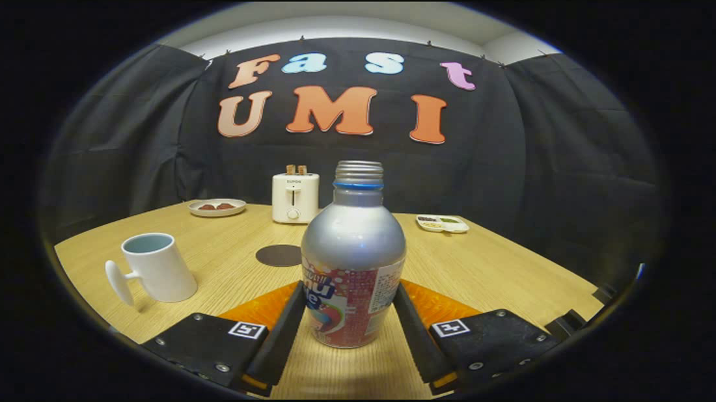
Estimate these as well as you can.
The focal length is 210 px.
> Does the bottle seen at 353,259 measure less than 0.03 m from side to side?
no
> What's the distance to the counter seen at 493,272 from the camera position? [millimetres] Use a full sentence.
The estimated depth of the counter seen at 493,272 from the camera is 301 mm.
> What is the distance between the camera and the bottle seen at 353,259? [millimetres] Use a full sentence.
From the viewpoint of this photo, the bottle seen at 353,259 is 106 mm away.
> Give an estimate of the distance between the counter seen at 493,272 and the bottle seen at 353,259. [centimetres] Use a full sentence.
Measured point to point, the counter seen at 493,272 and the bottle seen at 353,259 are 36.1 cm apart.
